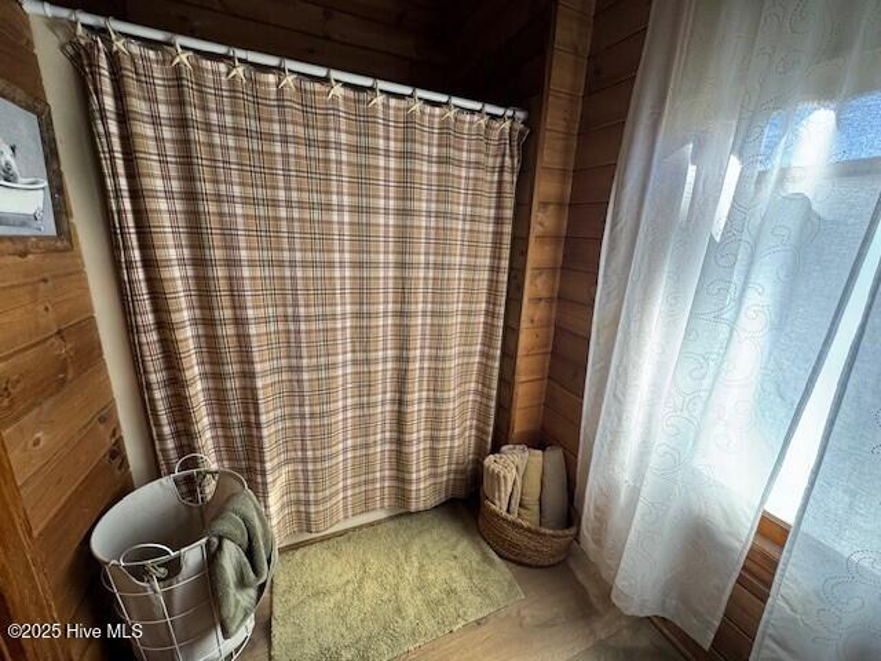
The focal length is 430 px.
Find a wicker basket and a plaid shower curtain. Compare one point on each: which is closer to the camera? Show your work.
Wicker basket: at (523, 539), depth ≈ 185.7 cm
Plaid shower curtain: at (306, 274), depth ≈ 162.0 cm
Compare the depths: 162.0 < 185.7
Closer: plaid shower curtain
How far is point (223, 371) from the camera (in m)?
1.59
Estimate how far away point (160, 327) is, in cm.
149.3
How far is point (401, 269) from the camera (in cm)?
175.9
